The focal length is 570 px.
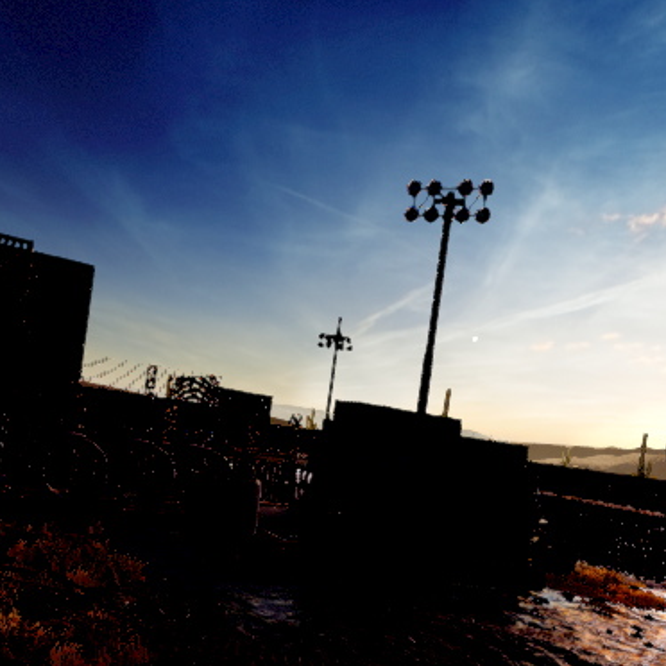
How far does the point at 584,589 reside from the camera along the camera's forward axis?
37.9 feet

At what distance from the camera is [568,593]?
35.6 feet

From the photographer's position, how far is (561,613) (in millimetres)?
9729

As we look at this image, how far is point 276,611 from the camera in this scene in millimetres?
7492

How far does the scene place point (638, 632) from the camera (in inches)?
353

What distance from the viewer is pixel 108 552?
30.2ft
